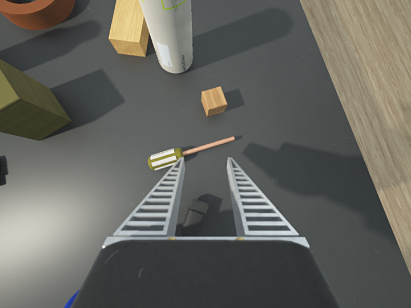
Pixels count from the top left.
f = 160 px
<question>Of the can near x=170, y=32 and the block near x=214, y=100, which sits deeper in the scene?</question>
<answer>The block.</answer>
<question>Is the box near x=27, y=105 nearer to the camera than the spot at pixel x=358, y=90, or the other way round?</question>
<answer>The box near x=27, y=105.</answer>
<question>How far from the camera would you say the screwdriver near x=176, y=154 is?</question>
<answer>Around 0.212 meters.</answer>
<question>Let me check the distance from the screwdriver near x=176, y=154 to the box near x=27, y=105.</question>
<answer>Around 0.169 meters.</answer>
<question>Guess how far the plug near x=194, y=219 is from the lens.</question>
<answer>Around 0.201 meters.</answer>
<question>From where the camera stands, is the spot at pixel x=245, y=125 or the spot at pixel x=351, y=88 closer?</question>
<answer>The spot at pixel x=245, y=125.</answer>
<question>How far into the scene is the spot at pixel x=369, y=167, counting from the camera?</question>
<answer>Around 1.069 meters.</answer>
